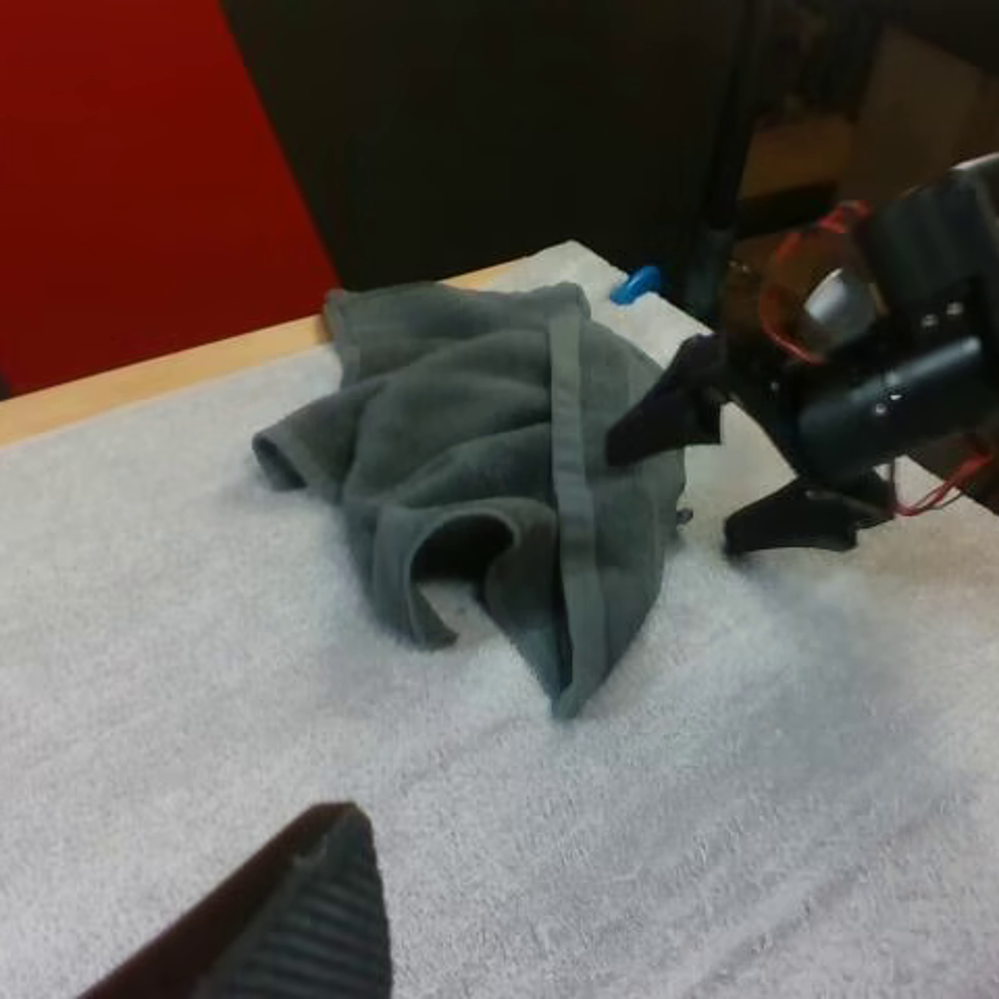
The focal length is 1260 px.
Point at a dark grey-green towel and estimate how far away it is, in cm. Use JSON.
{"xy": [456, 448], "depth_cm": 63.0}
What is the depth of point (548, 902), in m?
0.48
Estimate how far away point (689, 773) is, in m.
0.54
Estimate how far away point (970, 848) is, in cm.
53.3
